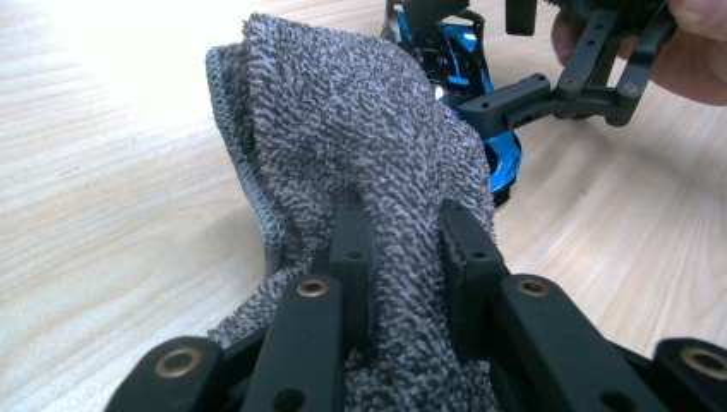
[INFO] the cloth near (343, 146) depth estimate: 8.6 cm
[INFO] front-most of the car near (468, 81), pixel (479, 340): pixel (479, 340)
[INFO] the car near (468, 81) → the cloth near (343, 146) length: 14.2 cm
